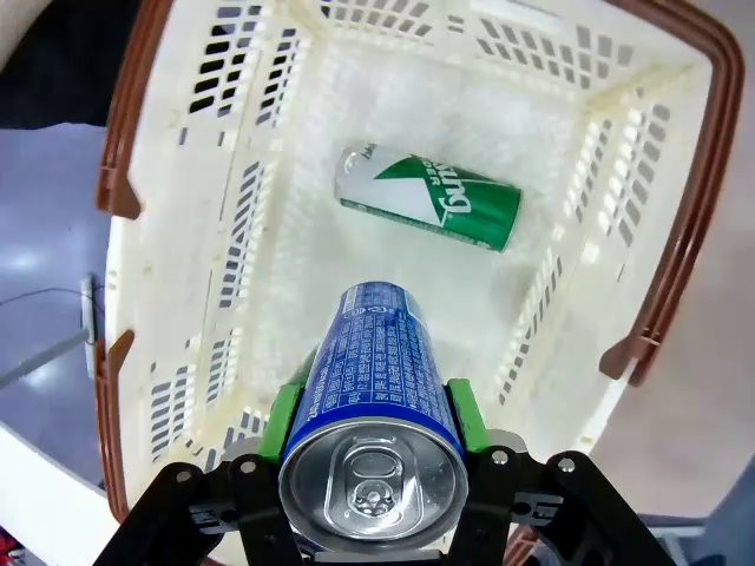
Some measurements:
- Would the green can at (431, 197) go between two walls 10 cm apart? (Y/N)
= Y
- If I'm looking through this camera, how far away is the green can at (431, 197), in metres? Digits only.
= 0.292
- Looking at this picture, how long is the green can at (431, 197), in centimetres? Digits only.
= 13.3
